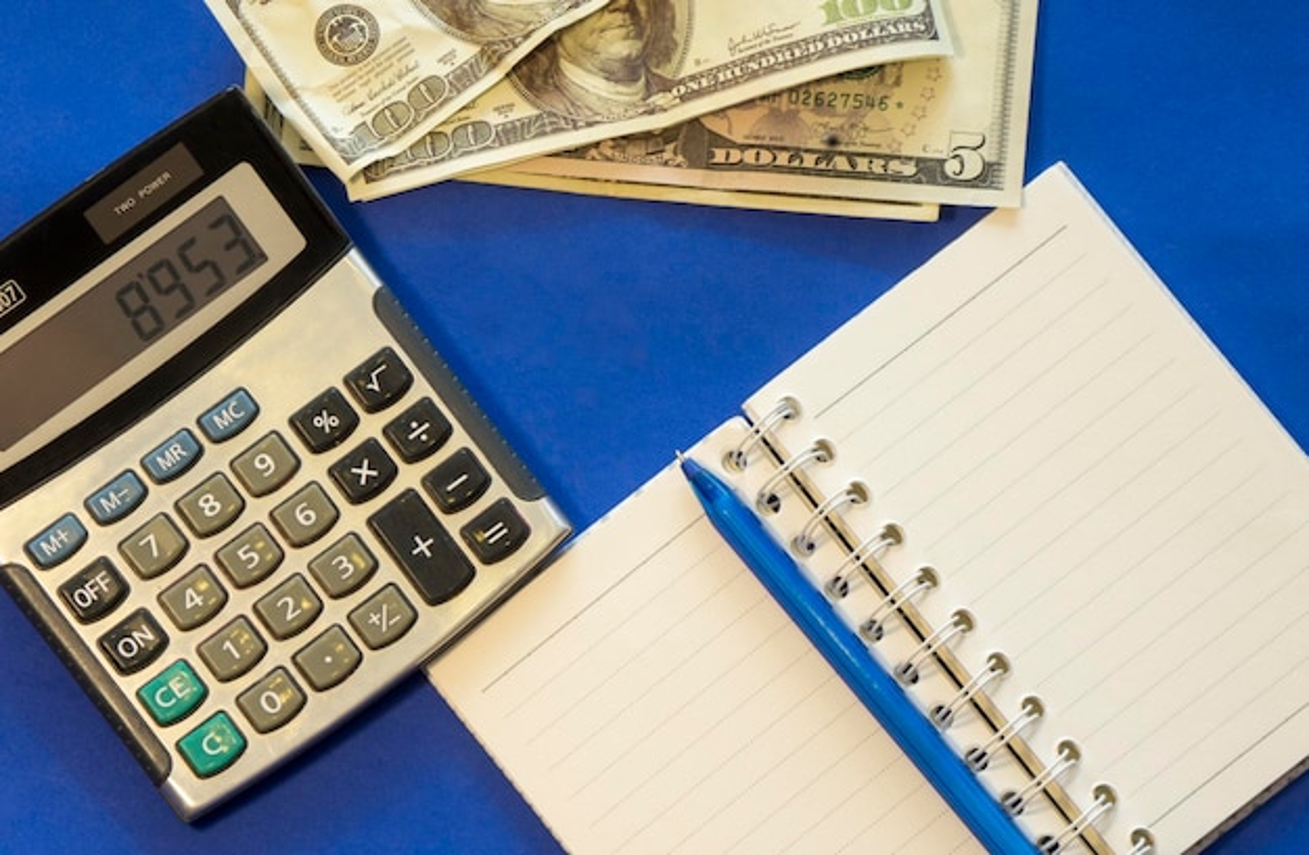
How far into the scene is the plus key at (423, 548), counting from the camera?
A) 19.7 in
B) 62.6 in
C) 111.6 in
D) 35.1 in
A) 19.7 in
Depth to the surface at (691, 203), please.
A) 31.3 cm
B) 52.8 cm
B) 52.8 cm
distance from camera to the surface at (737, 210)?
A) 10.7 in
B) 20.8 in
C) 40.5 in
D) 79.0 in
B) 20.8 in
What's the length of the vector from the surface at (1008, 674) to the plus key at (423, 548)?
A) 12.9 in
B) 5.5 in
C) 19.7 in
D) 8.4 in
B) 5.5 in
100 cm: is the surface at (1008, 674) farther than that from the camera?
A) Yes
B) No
B) No
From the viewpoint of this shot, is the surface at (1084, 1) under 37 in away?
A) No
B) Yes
B) Yes
